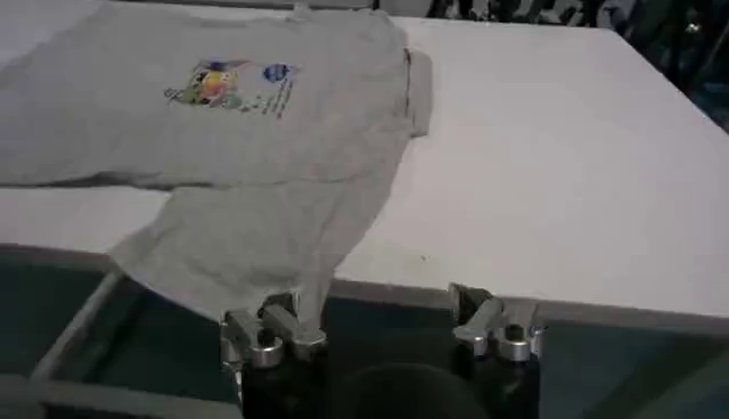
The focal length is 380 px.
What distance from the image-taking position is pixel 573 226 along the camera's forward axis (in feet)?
1.047

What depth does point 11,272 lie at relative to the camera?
47.34 inches

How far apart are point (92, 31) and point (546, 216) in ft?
2.415

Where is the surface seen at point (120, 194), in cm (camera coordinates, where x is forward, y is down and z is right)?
(33.7, -2.0, -22.4)

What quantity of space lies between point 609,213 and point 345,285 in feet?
0.800

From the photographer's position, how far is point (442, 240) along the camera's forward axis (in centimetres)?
30.3

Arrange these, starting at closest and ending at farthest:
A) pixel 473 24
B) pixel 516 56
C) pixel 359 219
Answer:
1. pixel 359 219
2. pixel 516 56
3. pixel 473 24

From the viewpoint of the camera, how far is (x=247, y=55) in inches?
22.08

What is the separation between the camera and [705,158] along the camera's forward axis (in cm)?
39.5

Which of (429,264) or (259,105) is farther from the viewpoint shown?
(259,105)

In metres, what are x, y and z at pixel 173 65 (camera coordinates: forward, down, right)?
(0.529, -0.214, -0.277)

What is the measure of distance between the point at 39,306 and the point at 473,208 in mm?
1362

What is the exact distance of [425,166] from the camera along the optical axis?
0.374 m

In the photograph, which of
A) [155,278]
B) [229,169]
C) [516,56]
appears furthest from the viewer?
[516,56]

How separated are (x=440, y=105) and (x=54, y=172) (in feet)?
1.347

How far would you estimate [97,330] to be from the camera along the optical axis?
3.497 ft

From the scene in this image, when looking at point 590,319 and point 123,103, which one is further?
point 123,103

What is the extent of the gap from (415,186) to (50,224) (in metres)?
0.311

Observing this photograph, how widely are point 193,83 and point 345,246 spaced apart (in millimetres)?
351

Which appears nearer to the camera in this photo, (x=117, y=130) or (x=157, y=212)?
(x=157, y=212)

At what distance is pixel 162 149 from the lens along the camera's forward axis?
1.263 ft

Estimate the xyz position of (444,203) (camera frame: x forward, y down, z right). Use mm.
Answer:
(337, -12, 67)

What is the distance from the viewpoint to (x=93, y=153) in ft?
1.242
